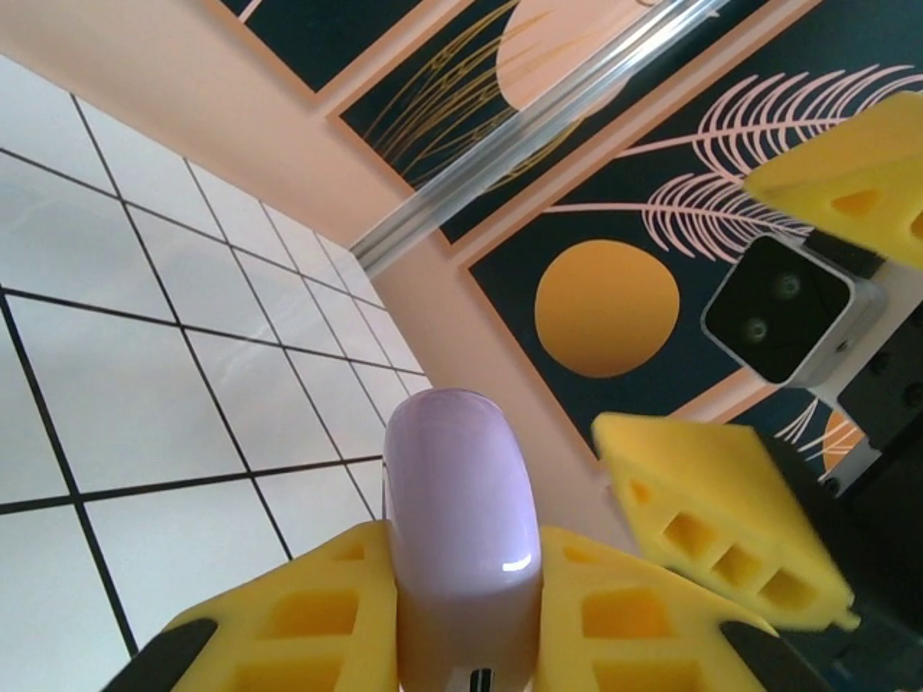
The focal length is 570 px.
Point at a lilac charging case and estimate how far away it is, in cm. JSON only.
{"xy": [459, 508], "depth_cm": 7.2}
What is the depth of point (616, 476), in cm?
13.3
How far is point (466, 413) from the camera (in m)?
0.083
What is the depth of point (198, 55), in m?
0.449
